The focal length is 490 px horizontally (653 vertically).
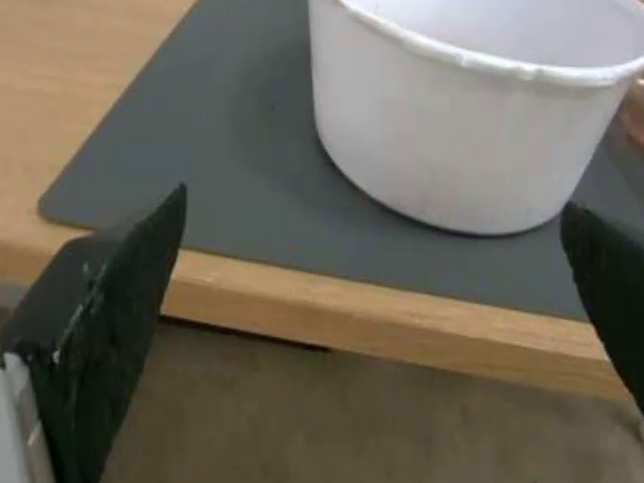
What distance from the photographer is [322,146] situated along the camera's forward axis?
340mm

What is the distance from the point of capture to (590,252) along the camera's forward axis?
108mm

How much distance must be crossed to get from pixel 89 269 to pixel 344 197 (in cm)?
22.1

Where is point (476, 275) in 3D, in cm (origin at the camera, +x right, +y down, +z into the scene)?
(8.8, 1.4, 27.5)

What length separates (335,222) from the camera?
0.944ft

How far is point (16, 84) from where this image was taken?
1.173 feet

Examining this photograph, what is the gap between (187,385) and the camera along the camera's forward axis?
3.789 feet

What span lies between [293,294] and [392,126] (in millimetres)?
85

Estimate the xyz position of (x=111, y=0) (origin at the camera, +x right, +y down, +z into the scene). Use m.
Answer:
(-0.207, -0.179, 0.476)

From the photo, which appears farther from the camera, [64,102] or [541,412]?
[541,412]

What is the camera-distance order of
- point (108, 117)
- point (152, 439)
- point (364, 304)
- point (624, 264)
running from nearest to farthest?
point (624, 264) → point (364, 304) → point (108, 117) → point (152, 439)

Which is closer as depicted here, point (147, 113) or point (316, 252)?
point (316, 252)

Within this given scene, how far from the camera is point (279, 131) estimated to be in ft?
1.140

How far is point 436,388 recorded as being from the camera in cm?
121.6

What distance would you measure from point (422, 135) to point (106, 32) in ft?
1.034

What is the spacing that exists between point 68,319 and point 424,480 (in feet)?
3.509

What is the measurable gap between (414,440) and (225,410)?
0.431 metres

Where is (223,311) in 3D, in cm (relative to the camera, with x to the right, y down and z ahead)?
(-5.2, 2.8, 26.4)

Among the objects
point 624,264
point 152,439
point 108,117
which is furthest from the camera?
point 152,439

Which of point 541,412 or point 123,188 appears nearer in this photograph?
point 123,188

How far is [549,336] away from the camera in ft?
0.826

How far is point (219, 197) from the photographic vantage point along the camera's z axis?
0.292 meters

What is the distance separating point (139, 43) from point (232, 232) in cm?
22.0
